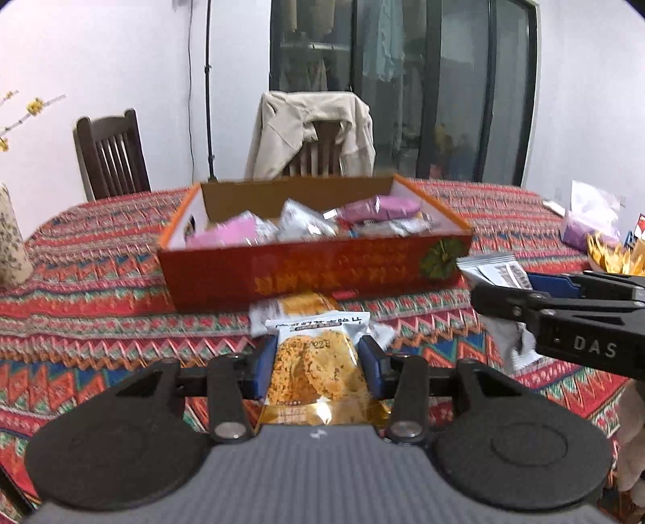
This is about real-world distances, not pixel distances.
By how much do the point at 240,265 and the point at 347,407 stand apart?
17.4cm

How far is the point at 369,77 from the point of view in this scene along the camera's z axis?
2068 mm

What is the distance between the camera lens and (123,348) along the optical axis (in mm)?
223

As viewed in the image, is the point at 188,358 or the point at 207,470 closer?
the point at 207,470

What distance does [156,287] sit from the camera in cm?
30.3

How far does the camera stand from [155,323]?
254 millimetres

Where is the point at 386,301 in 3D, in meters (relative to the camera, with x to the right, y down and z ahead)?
(0.069, 0.034, 0.299)

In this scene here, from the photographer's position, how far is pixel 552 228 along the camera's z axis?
1.678 ft

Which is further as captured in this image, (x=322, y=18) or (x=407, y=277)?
(x=322, y=18)

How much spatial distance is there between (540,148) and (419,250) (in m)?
2.716

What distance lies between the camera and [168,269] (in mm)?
248

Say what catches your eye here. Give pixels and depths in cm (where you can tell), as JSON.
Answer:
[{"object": "purple bag", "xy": [584, 225]}, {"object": "snack box", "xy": [315, 273], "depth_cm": 28.0}, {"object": "cracker packet", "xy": [317, 364], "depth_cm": 13.1}, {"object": "tabletop", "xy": [100, 290], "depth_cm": 29.2}]

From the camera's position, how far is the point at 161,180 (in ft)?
4.122

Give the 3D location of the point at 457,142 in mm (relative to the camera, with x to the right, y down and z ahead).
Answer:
(1121, -1015, 2096)

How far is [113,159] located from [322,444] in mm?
1039

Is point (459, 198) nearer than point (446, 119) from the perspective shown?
Yes

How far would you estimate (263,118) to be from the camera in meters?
1.150

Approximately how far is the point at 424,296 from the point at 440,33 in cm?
226.0
